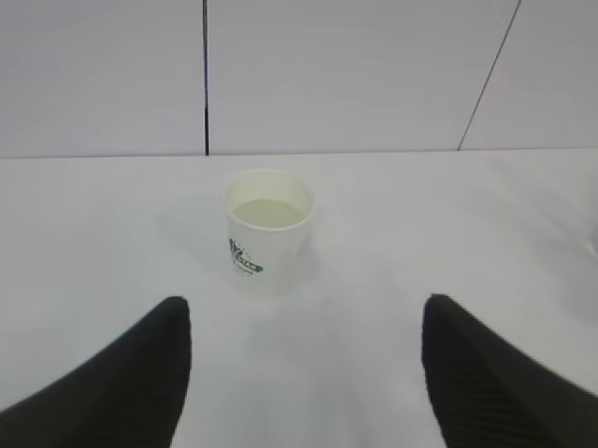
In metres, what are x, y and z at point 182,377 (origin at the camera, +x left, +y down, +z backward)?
(0.029, 0.040, -0.111)

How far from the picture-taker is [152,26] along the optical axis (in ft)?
1.64

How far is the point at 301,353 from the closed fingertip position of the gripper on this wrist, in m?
0.26

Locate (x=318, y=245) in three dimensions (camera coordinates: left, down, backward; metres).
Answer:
(-0.017, 0.035, -0.465)

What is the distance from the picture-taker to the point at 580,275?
0.51 m

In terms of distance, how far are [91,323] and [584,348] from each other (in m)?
0.43

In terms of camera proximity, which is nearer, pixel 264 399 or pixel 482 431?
pixel 482 431

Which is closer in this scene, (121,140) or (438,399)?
(438,399)

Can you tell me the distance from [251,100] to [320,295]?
291 millimetres

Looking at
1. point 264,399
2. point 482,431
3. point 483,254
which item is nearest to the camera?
point 482,431

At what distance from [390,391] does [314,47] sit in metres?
0.40

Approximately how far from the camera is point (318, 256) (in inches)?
17.82

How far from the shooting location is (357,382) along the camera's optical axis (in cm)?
35.2

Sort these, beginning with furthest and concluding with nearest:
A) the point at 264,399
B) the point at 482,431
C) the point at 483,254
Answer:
the point at 483,254
the point at 264,399
the point at 482,431

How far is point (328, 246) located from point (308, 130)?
22.8 centimetres

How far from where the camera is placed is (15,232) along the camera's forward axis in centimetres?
42.0

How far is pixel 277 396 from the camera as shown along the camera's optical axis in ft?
1.09

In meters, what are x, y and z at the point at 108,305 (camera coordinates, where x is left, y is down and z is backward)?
(0.156, 0.076, -0.372)

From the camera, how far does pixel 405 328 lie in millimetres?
403

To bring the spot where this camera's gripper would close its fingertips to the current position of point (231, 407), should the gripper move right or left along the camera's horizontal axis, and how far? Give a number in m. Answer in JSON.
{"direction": "left", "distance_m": 0.051}

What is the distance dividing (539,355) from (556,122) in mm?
456

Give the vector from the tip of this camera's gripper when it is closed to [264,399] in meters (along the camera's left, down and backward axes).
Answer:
(0.029, 0.103, -0.210)

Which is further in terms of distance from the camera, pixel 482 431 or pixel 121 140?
pixel 121 140

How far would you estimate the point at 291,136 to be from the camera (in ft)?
2.09

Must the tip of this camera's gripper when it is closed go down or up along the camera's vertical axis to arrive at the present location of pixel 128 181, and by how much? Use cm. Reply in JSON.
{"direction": "up", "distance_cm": 6.5}

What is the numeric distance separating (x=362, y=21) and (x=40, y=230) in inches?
16.61

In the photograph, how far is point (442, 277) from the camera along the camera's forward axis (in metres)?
0.46
